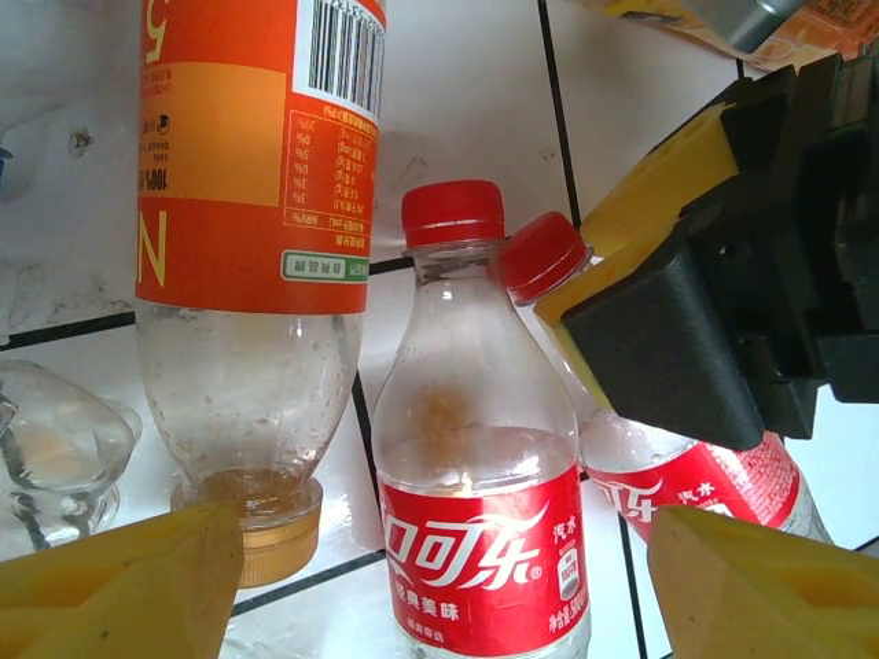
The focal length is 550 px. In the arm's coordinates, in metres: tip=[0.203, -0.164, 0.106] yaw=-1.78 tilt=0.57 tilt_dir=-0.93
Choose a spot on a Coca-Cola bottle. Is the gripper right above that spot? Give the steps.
Coca-Cola bottle: at (698, 488)
Spot straight below the gripper: (328, 421)
Offset right in the picture ≈ 0.108 m
Offset up in the picture ≈ -0.020 m
Picture right, in the arm's axes = (cos(yaw), sin(yaw)) = (cos(-1.78), sin(-1.78)) = (-0.208, -0.978)
Picture up, in the arm's axes = (-sin(yaw), cos(yaw)) = (0.978, -0.208)
Move = offset right * picture right + offset up * picture up = 0.108 * (-0.208, -0.978) + (-0.020) * (0.978, -0.208) = (-0.042, -0.101) m
Goal = tip + move = (0.203, -0.164) + (-0.042, -0.101) = (0.161, -0.265) m
Distance to move = sqrt((-0.042)^2 + (-0.101)^2) = 0.109 m
Lined up (within 0.02 m)? 0.109 >= 0.02, so no
